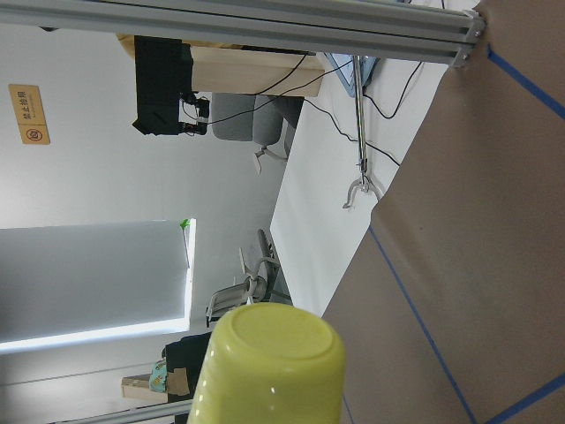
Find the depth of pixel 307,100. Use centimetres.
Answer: About 136.2 centimetres.
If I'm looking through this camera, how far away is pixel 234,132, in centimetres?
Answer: 247.8 centimetres, roughly.
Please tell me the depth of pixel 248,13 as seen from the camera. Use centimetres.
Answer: Looks like 44.4 centimetres.
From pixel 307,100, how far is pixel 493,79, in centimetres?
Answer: I get 87.5 centimetres.
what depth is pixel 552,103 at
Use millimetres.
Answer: Roughly 458 millimetres from the viewpoint.
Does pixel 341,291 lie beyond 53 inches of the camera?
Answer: No
